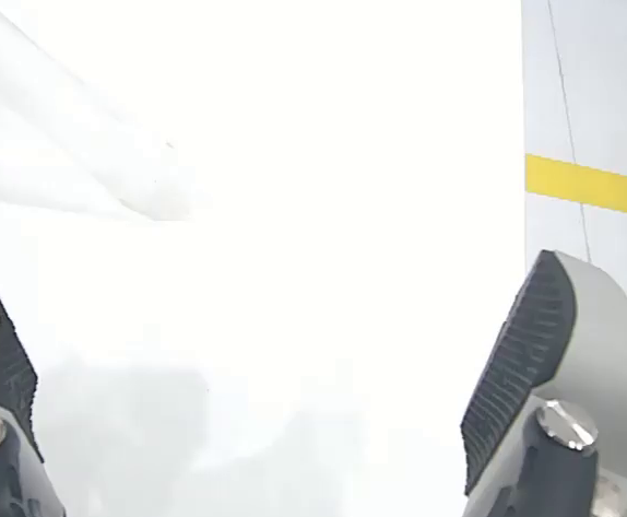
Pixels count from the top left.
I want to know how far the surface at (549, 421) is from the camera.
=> 0.076 meters.
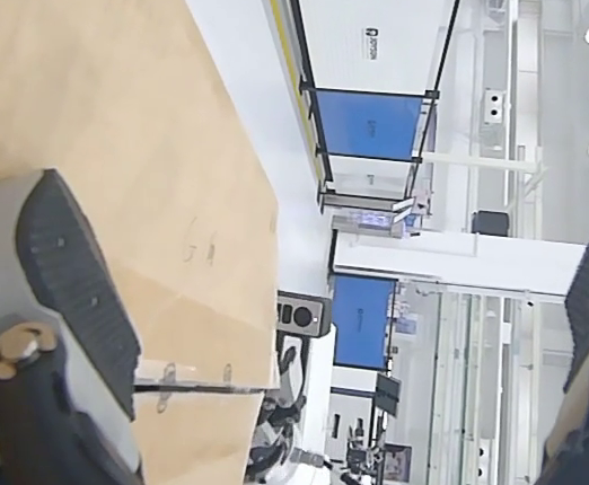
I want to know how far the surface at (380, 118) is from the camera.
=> 4.753 meters.
